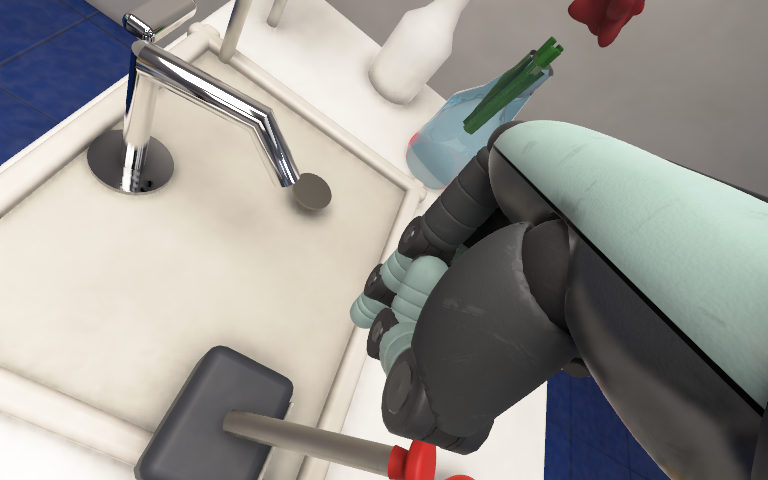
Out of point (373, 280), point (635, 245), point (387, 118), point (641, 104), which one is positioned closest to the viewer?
point (635, 245)

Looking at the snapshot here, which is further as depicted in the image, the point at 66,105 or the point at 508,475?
the point at 66,105

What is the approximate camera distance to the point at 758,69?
1129mm

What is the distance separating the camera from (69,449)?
37.8 cm

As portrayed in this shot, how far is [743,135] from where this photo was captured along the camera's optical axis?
4.153 ft

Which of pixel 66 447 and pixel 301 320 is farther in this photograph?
pixel 301 320

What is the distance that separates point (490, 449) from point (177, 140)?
63.6 cm

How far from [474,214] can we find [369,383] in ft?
1.59

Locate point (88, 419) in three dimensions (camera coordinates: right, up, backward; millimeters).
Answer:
(-264, -160, -367)

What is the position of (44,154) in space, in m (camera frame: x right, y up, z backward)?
(-0.363, 0.091, -0.440)

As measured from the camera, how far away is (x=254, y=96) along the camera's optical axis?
65.2 cm

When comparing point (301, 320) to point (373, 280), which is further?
point (301, 320)

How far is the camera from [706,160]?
1.36 m

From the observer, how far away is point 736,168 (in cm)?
134.7

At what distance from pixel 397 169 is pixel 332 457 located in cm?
51.6

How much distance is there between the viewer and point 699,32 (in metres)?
1.11

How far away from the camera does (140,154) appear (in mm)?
473

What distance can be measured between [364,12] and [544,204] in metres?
1.43

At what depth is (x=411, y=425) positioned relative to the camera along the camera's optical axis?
91 millimetres

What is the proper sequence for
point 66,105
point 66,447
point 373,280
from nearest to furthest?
point 373,280 → point 66,447 → point 66,105

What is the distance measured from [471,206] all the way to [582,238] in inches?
2.50

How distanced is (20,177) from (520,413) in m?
0.75

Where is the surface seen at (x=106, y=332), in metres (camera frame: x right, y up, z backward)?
(-0.280, -0.093, -0.414)
